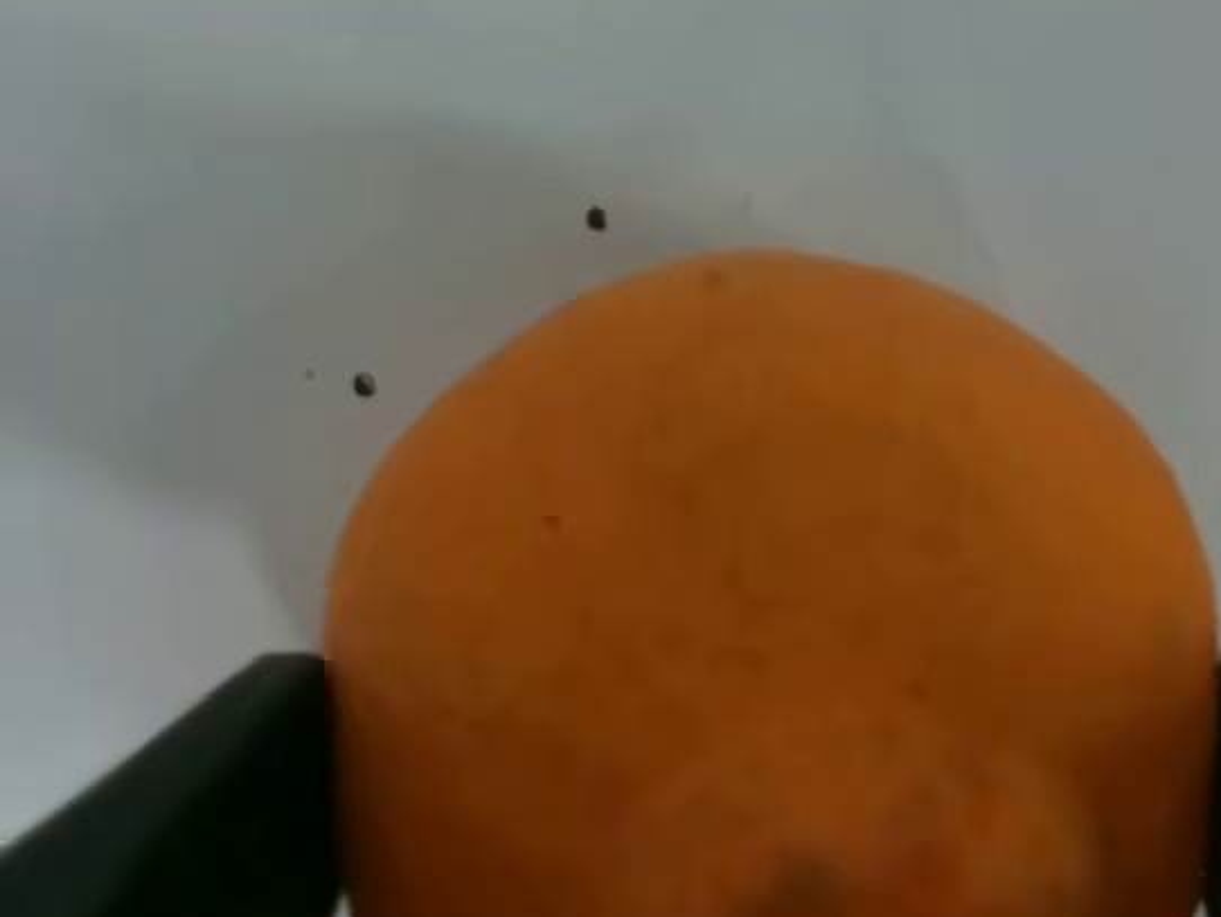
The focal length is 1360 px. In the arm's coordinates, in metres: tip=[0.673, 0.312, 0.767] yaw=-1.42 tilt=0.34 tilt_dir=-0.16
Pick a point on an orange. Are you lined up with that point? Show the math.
Orange: at (767, 519)
Where the gripper would land: (770, 748)
Error right in the picture ≈ -0.002 m
Error up in the picture ≈ 0.023 m
Picture right, in the arm's axes = (cos(yaw), sin(yaw)) = (cos(-1.42), sin(-1.42)) = (0.150, -0.989)
Picture up, in the arm's axes = (-sin(yaw), cos(yaw)) = (0.989, 0.150)
Move = error right * picture right + error up * picture up = -0.002 * (0.150, -0.989) + 0.023 * (0.989, 0.150) = (0.022, 0.005) m
Goal = tip + move = (0.673, 0.312) + (0.022, 0.005) = (0.695, 0.317) m
Length of the move = sqrt(0.022^2 + 0.005^2) = 0.023 m
Lined up (within 0.02 m)? 0.023 >= 0.02, so no
